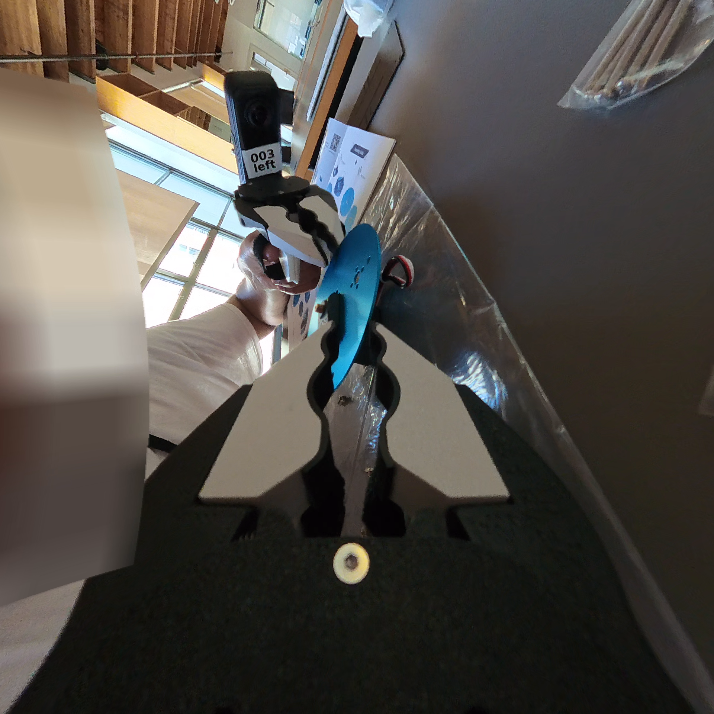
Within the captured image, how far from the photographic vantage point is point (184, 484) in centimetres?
6.6

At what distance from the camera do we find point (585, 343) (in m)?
0.091

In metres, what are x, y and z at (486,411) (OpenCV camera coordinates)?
(0.037, 0.015, 0.085)

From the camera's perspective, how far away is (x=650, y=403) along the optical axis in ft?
0.244

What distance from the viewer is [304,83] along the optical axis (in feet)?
6.510

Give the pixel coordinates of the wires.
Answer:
(398,270)

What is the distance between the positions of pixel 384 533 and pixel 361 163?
371 mm

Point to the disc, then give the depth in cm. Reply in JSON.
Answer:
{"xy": [347, 278], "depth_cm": 19.0}

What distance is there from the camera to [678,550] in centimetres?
6.4

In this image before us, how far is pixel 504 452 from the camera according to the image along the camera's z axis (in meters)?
0.073

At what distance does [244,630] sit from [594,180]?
0.148 m

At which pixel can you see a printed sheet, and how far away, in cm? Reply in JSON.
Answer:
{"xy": [355, 162], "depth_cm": 36.8}

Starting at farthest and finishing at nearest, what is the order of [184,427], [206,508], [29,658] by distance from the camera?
[184,427], [29,658], [206,508]

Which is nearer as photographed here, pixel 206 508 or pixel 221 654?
pixel 221 654

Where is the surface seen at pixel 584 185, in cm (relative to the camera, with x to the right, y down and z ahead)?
(7.8, -5.9, 10.3)

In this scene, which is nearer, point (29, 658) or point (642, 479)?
point (642, 479)

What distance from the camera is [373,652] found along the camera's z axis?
41 mm

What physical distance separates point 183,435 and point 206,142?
4.992 meters

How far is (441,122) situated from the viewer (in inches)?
8.06

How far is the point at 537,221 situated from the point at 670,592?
0.379 feet
